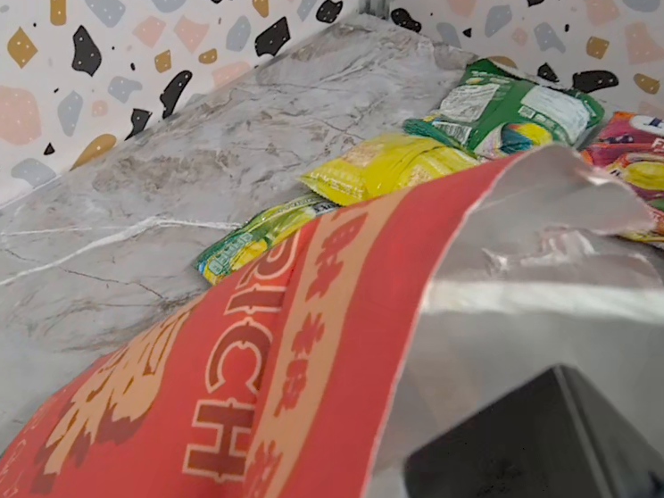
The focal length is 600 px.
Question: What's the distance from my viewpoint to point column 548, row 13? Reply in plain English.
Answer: Looks like 71.9 cm.

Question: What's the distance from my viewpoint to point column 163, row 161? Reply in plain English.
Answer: Looks like 57.0 cm.

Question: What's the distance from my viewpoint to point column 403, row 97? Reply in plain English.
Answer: Looks like 65.8 cm.

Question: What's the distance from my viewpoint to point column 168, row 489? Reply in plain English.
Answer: Looks like 10.8 cm.

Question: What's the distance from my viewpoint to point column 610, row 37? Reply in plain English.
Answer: Looks like 68.9 cm.

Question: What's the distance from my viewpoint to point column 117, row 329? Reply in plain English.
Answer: Looks like 42.3 cm.

